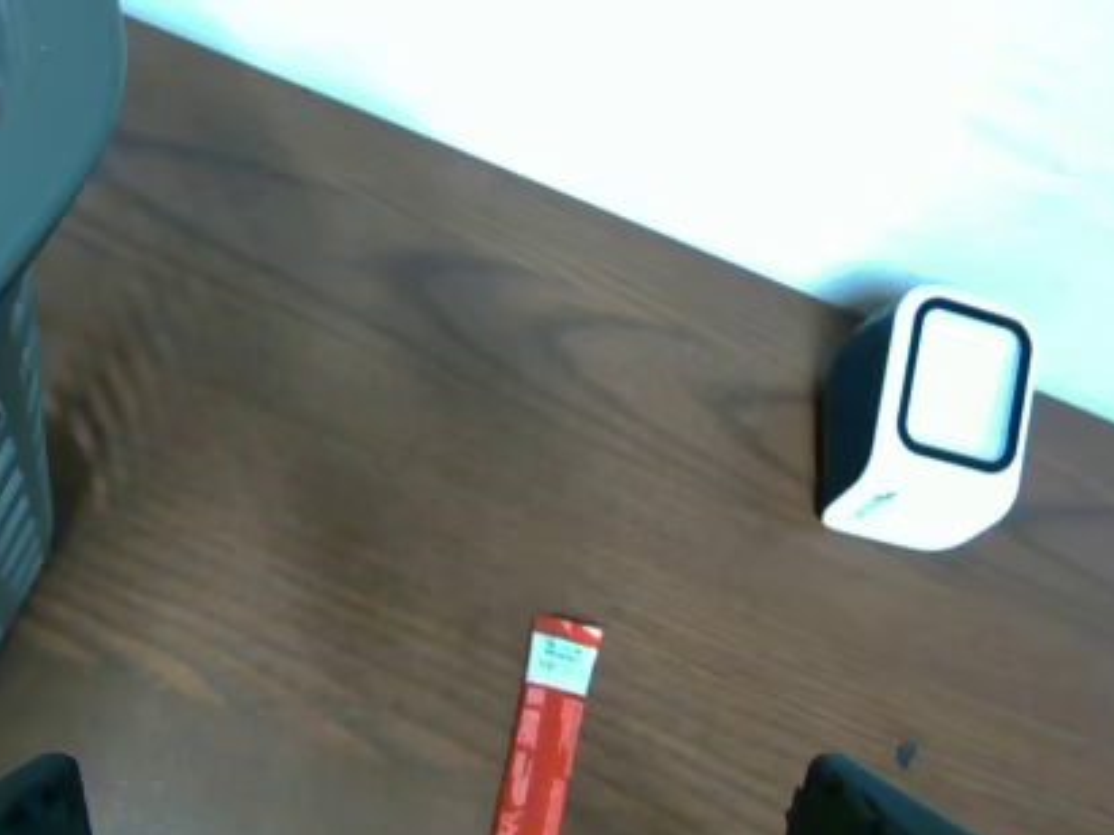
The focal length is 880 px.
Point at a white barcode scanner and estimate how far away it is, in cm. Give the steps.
Position in the image: (928, 391)
Opposite edges: (908, 545), (940, 289)
Span in the image = sqrt((940 - 908)^2 + (545 - 289)^2) = 258 px
Real span: about 13.9 cm
Distance from the camera = focal length * real span / span in the image = 880 * 13.9 / 258 = 47.4 cm
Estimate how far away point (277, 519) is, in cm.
42.5
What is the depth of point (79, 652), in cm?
38.2
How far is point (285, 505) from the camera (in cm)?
42.8
